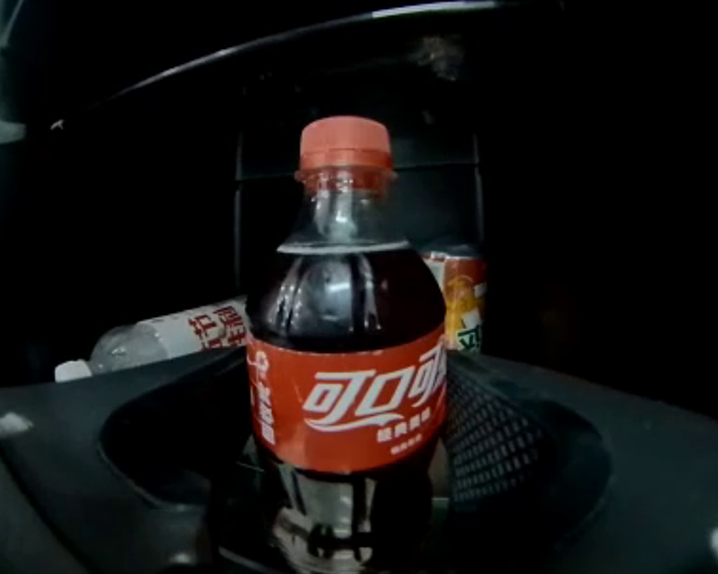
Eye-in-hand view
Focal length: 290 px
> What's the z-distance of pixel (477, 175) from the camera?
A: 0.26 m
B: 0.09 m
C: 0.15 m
A
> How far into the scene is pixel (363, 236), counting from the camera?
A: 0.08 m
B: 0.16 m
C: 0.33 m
A
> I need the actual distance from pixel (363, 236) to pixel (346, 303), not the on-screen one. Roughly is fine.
0.02 m
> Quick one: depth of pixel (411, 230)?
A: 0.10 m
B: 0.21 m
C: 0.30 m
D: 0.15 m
C
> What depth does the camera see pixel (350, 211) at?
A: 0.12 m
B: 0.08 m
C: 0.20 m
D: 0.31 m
B
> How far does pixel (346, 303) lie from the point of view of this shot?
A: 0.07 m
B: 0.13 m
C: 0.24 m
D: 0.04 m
A
